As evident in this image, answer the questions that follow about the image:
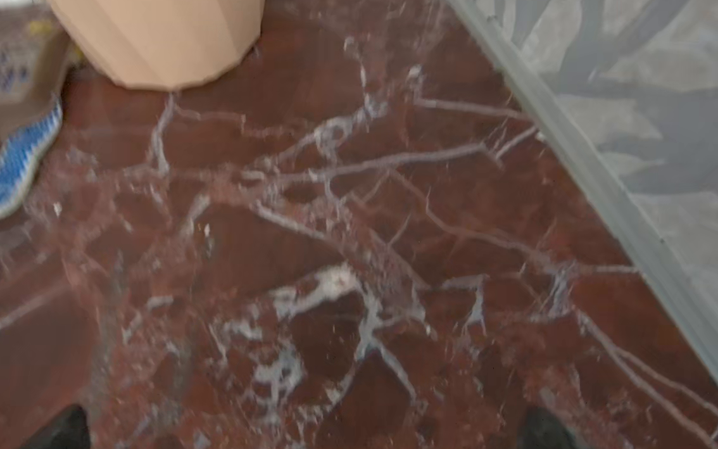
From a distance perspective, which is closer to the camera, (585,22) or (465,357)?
(465,357)

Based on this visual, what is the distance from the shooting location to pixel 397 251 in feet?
0.889

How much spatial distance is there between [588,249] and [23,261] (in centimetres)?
34.4

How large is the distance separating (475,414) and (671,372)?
107 millimetres

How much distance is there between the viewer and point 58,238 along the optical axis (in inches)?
9.78

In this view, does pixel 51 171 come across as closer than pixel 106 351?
No

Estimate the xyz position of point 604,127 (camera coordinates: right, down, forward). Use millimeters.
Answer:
(196, -76, 375)

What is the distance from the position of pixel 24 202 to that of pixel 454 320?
279mm

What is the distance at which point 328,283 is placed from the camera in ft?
0.840

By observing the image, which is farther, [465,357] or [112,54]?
[112,54]

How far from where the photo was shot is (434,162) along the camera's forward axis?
1.010ft

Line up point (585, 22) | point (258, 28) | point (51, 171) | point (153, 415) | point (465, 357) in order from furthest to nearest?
1. point (585, 22)
2. point (258, 28)
3. point (51, 171)
4. point (465, 357)
5. point (153, 415)

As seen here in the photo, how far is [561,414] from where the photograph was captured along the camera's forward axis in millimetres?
238

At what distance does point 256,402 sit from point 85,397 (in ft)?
0.288

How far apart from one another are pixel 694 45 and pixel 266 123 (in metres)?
0.283

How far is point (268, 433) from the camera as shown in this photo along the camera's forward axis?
21.5 cm

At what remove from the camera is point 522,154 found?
31.9 centimetres

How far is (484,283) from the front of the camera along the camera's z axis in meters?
0.268

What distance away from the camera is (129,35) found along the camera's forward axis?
0.854 feet

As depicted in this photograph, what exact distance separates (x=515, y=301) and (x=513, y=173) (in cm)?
8.8

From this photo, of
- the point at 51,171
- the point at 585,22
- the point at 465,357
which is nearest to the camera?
the point at 465,357

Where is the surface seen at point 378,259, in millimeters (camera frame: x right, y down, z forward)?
(10, 19, 267)

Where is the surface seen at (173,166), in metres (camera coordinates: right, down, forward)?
(-0.130, -0.038, 0.283)
